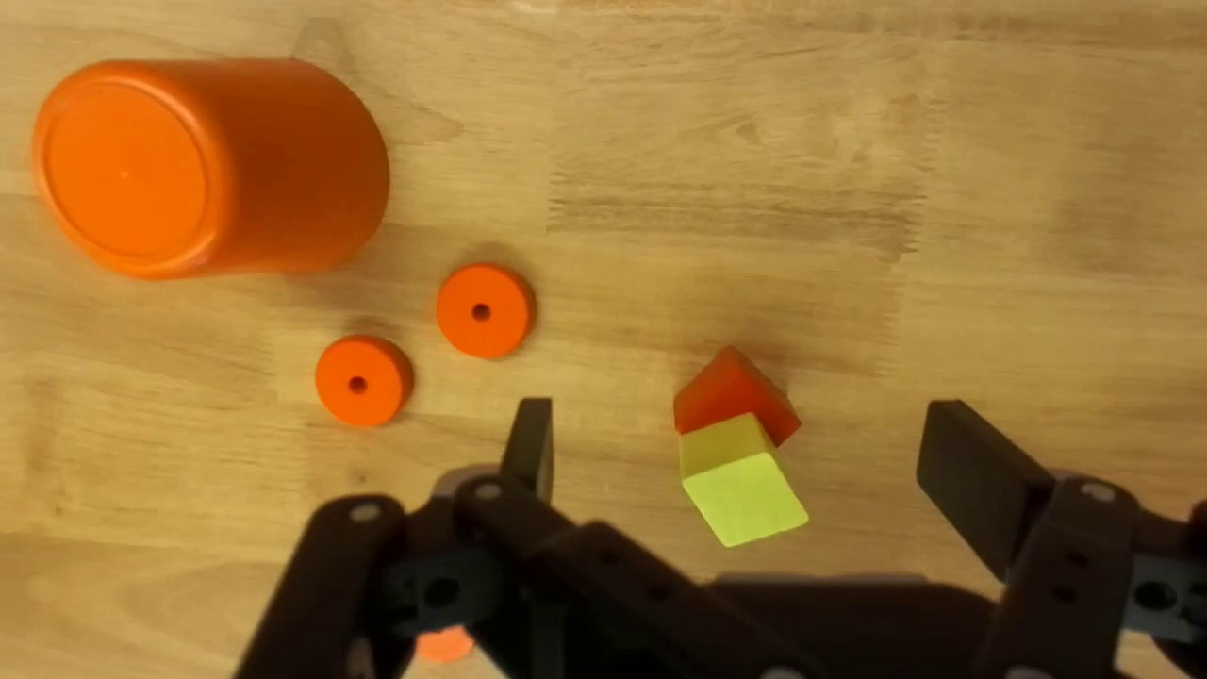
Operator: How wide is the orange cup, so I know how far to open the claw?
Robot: 60 millimeters, roughly.
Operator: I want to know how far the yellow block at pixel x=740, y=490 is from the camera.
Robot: It's 214 millimeters away.
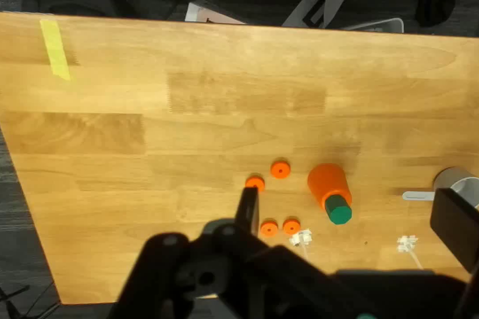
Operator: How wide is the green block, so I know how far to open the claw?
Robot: 50 millimeters, roughly.
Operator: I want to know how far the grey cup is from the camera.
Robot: It's 669 millimeters away.
